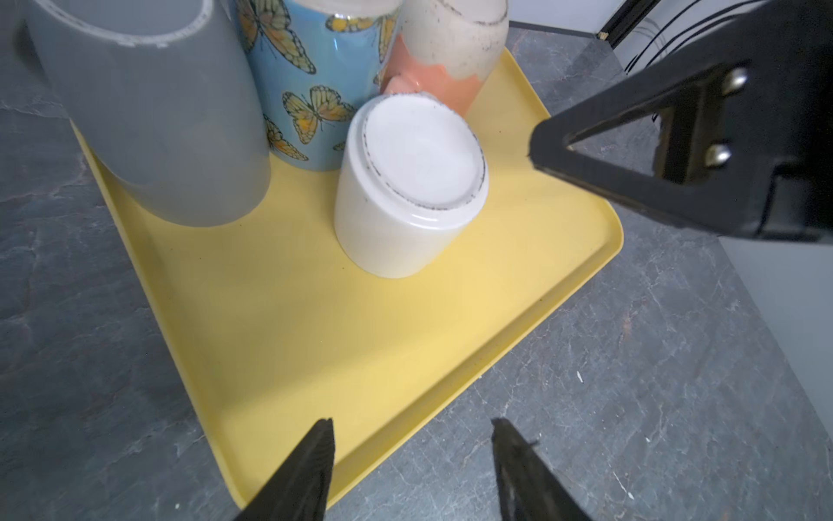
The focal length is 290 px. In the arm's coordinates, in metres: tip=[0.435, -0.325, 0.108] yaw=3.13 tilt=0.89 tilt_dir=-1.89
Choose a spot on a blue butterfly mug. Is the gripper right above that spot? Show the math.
Blue butterfly mug: at (310, 76)
Where the gripper would land: (355, 412)
Gap right in the picture ≈ -0.048 m
Gap up in the picture ≈ 0.150 m
Picture right, in the arm's axes = (cos(yaw), sin(yaw)) = (cos(3.13), sin(3.13)) = (-1.000, 0.012)
Picture up, in the arm's axes = (-sin(yaw), cos(yaw)) = (-0.012, -1.000)
Move = gap right * picture right + gap up * picture up = -0.048 * (-1.000, 0.012) + 0.150 * (-0.012, -1.000) = (0.046, -0.151) m
Goal = tip + move = (0.435, -0.325) + (0.046, -0.151) = (0.481, -0.476) m
Distance to move = sqrt(0.046^2 + (-0.151)^2) = 0.158 m
Lined up (within 0.02 m)? 0.158 >= 0.02, so no
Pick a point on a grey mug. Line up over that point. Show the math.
Grey mug: at (149, 113)
Where the gripper would land: (355, 412)
Gap right in the picture ≈ -0.103 m
Gap up in the picture ≈ 0.107 m
Picture right, in the arm's axes = (cos(yaw), sin(yaw)) = (cos(3.13), sin(3.13)) = (-1.000, 0.012)
Picture up, in the arm's axes = (-sin(yaw), cos(yaw)) = (-0.012, -1.000)
Move = gap right * picture right + gap up * picture up = -0.103 * (-1.000, 0.012) + 0.107 * (-0.012, -1.000) = (0.102, -0.108) m
Goal = tip + move = (0.435, -0.325) + (0.102, -0.108) = (0.537, -0.433) m
Distance to move = sqrt(0.102^2 + (-0.108)^2) = 0.149 m
Lined up already (within 0.02 m)? 0.149 >= 0.02, so no
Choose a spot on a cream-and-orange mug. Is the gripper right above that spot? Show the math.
Cream-and-orange mug: at (446, 49)
Where the gripper would land: (355, 412)
Gap right in the picture ≈ 0.030 m
Gap up in the picture ≈ 0.207 m
Picture right, in the arm's axes = (cos(yaw), sin(yaw)) = (cos(3.13), sin(3.13)) = (-1.000, 0.012)
Picture up, in the arm's axes = (-sin(yaw), cos(yaw)) = (-0.012, -1.000)
Move = gap right * picture right + gap up * picture up = 0.030 * (-1.000, 0.012) + 0.207 * (-0.012, -1.000) = (-0.032, -0.207) m
Goal = tip + move = (0.435, -0.325) + (-0.032, -0.207) = (0.403, -0.532) m
Distance to move = sqrt((-0.032)^2 + (-0.207)^2) = 0.209 m
Lined up (within 0.02 m)? 0.209 >= 0.02, so no
